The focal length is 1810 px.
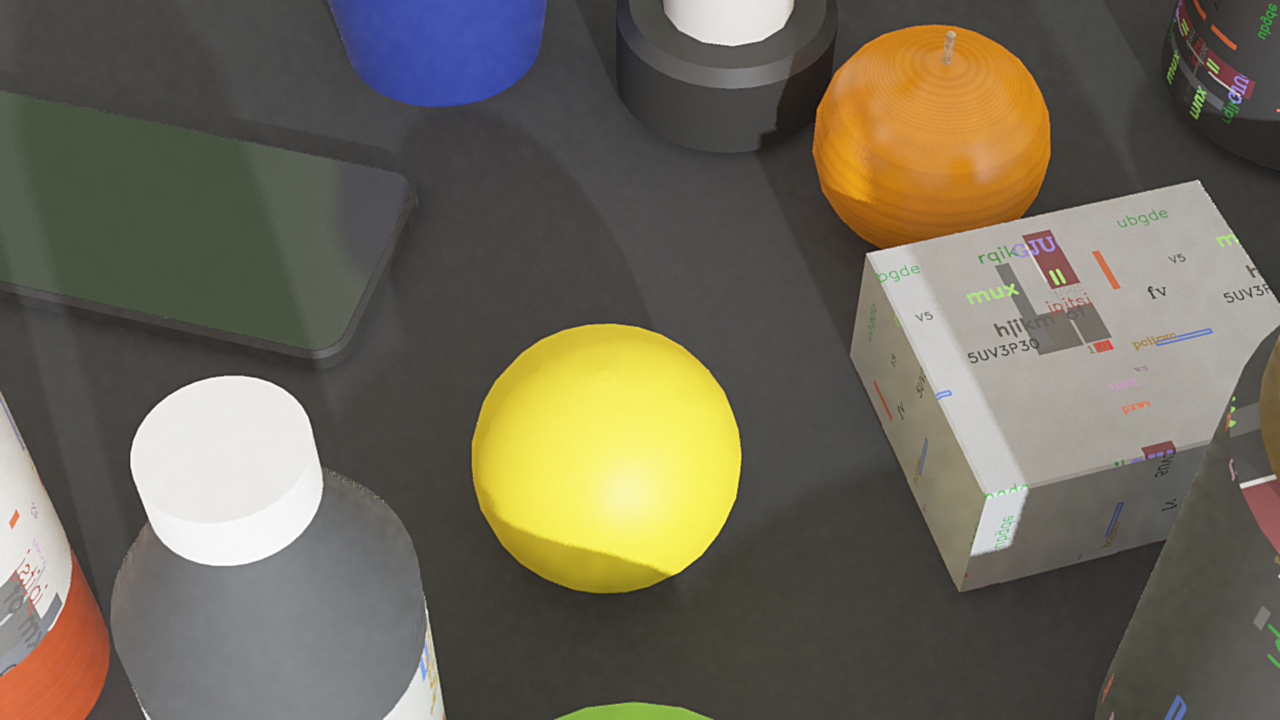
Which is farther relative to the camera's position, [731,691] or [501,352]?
[501,352]

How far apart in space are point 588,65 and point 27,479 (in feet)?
0.840

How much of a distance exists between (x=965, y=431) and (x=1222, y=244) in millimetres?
96

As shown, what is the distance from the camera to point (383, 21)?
1.770 ft

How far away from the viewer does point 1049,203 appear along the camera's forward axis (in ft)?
1.797

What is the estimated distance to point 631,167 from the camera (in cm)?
55.6

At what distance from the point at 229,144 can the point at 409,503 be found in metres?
0.140

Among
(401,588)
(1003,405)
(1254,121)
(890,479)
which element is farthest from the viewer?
(1254,121)

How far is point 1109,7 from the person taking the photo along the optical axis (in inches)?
23.71

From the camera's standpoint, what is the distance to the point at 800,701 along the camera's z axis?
0.445 m

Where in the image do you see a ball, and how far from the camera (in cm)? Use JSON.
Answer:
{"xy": [606, 458], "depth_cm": 41.6}

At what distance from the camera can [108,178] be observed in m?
0.540

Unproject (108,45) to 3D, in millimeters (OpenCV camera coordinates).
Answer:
(-173, -102, 588)

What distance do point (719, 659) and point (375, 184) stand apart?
0.183 metres

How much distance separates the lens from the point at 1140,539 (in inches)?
18.47

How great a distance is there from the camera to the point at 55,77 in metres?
0.578

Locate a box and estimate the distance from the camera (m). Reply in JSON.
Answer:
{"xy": [1059, 374], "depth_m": 0.451}

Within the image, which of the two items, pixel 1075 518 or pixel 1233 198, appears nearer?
pixel 1075 518

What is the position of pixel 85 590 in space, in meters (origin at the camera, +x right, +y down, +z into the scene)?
(-0.133, 0.055, 0.434)
